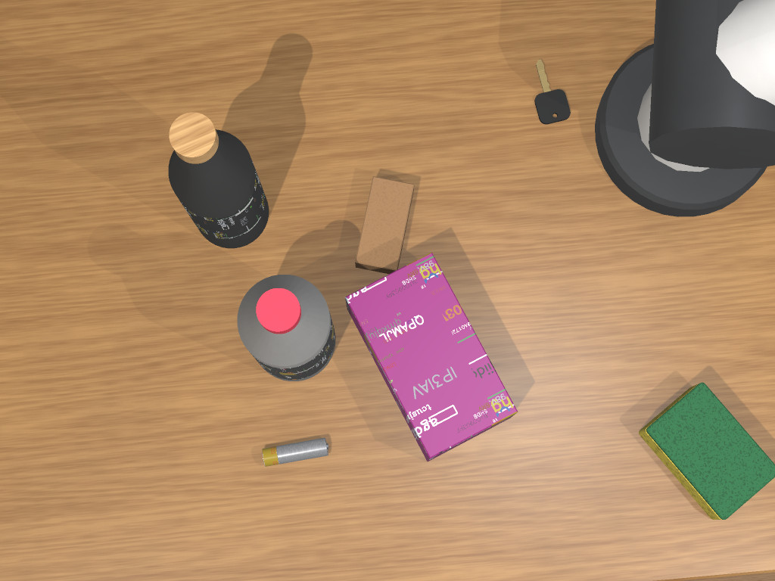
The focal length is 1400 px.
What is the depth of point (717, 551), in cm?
108.5
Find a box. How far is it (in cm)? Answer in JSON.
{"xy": [430, 356], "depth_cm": 104.2}
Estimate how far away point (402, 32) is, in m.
1.152
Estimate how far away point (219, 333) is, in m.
1.112
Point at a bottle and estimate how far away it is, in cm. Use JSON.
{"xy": [287, 327], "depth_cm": 94.7}
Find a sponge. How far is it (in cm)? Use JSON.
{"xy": [708, 452], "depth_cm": 105.8}
